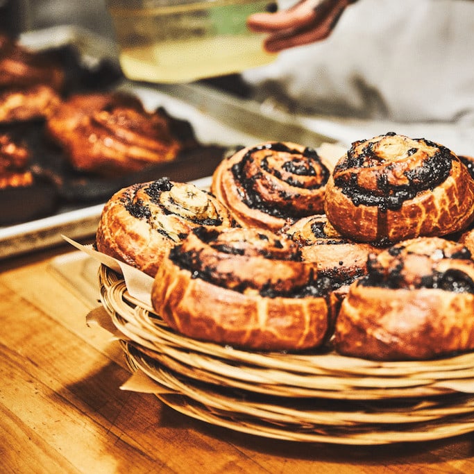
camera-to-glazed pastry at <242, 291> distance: 551 mm.
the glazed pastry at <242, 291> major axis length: 96 mm.
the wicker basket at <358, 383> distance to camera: 527 mm.
